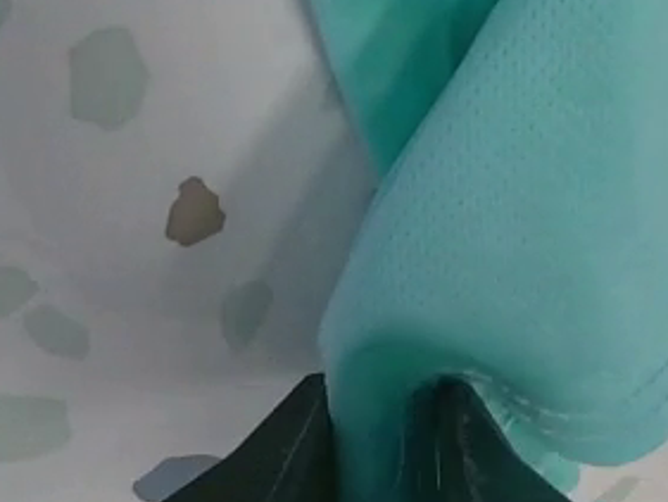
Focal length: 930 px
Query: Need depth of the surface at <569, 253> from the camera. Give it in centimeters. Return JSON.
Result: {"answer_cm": 14.9}
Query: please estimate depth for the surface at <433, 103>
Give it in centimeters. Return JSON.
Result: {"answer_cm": 13.5}
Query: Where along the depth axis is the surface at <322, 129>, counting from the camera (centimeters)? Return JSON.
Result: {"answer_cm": 13.5}
